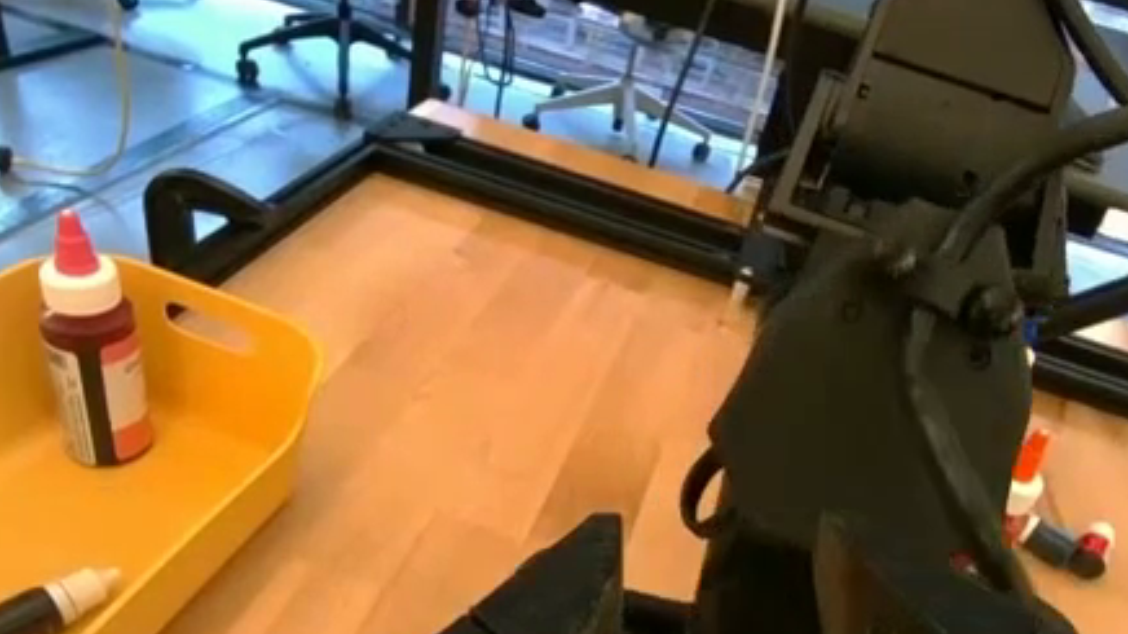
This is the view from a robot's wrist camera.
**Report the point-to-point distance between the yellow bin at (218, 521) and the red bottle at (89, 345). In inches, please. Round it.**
4 in

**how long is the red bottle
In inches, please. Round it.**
5 in

